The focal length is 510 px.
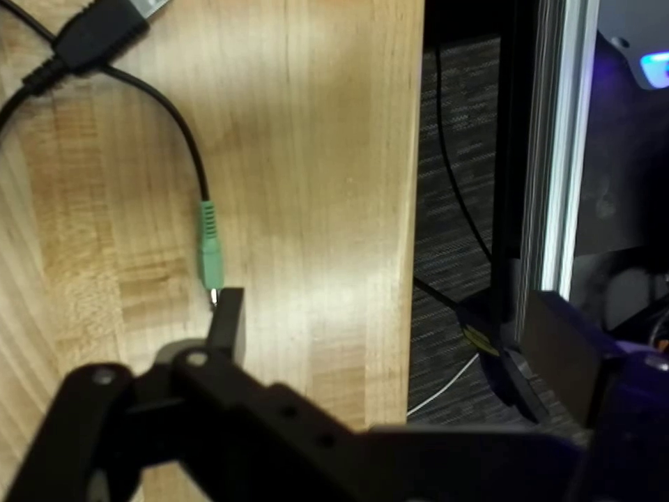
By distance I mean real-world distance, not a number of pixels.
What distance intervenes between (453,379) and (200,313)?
1.414 meters

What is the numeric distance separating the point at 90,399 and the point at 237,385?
1.10 inches

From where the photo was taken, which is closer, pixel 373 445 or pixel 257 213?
pixel 373 445

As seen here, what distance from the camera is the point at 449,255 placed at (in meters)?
1.416

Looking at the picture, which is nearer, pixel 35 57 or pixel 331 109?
pixel 35 57

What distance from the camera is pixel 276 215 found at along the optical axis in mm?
214

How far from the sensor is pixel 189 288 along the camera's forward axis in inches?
8.23

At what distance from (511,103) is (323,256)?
0.237 meters

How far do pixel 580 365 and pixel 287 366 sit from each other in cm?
13.2

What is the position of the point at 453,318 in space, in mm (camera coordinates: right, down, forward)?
(330, 189, 1469)

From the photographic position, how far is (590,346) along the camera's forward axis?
0.132 metres

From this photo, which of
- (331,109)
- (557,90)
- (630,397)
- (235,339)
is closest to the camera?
(630,397)

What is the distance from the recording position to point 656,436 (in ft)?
0.294

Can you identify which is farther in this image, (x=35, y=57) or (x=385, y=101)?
(x=385, y=101)

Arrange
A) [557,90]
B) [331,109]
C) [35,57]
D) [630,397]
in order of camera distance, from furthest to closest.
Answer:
1. [557,90]
2. [331,109]
3. [35,57]
4. [630,397]

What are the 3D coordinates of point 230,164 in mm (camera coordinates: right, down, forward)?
(-42, -35, 202)

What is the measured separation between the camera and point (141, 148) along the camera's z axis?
18.9 centimetres

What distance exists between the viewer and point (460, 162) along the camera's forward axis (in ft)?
4.470

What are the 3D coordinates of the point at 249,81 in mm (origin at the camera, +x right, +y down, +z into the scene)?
(-33, -66, 197)

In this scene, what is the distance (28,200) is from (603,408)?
18.7cm

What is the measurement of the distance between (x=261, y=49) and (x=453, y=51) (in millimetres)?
1204

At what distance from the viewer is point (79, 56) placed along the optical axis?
16.2cm

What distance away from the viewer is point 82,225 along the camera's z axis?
18.8 centimetres
